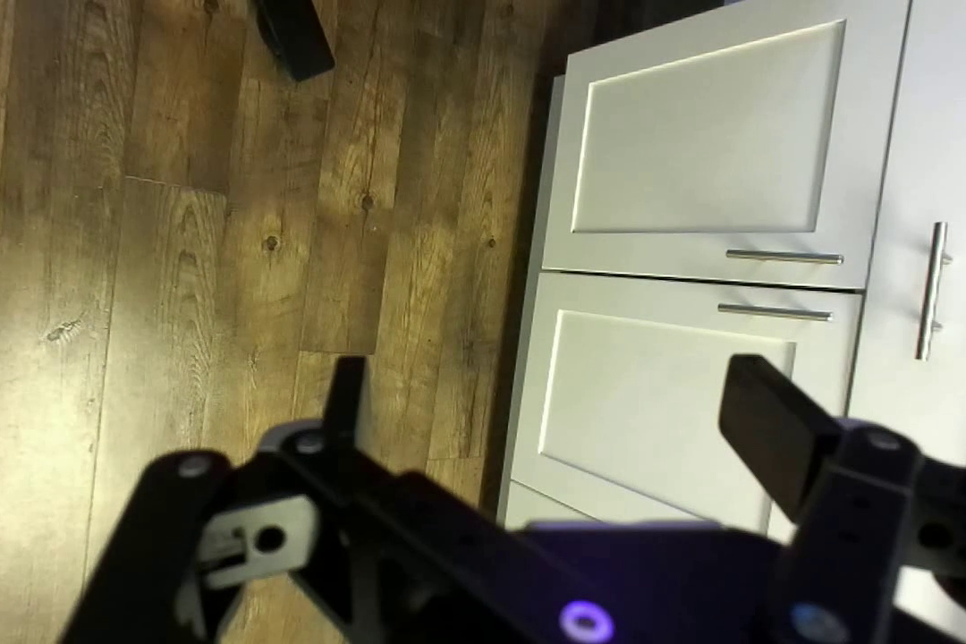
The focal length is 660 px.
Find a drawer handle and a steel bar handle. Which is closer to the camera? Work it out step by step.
Drawer handle: pixel (800, 314), depth ≈ 86.4 cm
Steel bar handle: pixel (938, 260), depth ≈ 72.3 cm
Compare the depths: 72.3 < 86.4
Closer: steel bar handle
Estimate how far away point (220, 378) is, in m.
1.094
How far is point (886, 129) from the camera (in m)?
0.801
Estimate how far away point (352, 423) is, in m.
0.125
